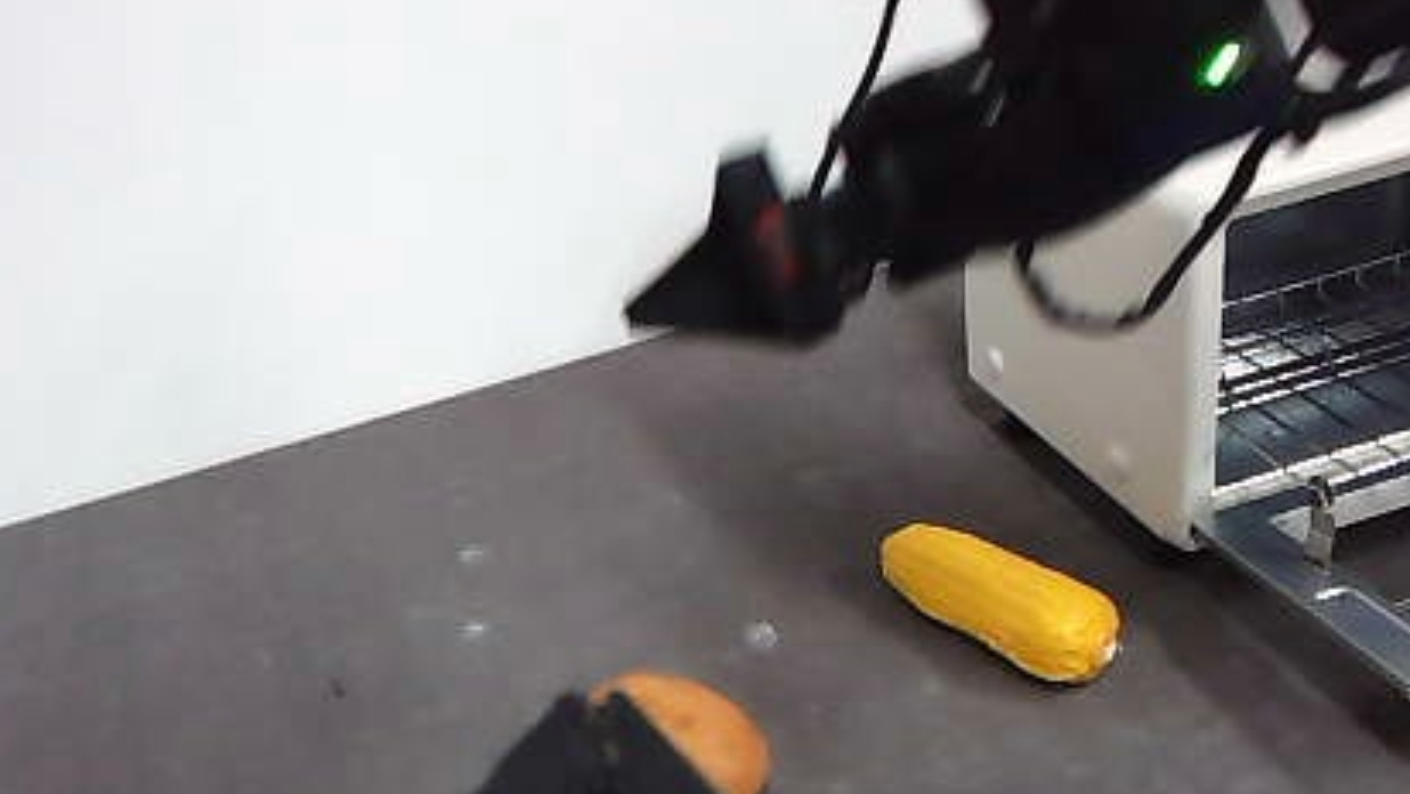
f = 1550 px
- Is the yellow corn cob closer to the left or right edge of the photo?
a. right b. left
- a.
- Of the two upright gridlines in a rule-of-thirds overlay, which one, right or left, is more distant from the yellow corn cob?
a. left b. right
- a.
